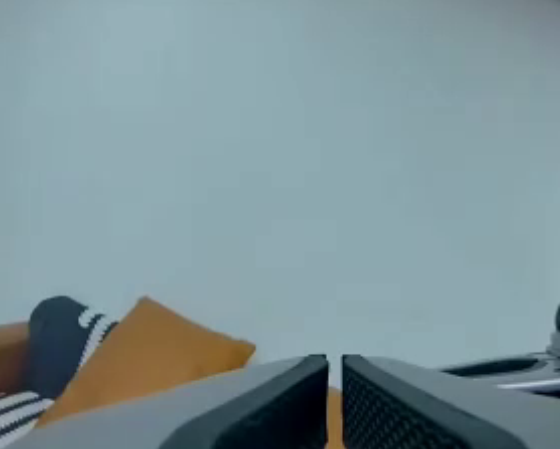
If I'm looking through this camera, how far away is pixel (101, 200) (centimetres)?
About 103.4 cm
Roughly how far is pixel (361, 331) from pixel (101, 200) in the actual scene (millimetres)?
About 988 mm
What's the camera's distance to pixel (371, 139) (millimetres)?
About 980 mm
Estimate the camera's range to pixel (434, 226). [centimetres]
About 93.1 cm
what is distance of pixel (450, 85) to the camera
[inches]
About 38.4 in
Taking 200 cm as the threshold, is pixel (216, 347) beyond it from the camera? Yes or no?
No
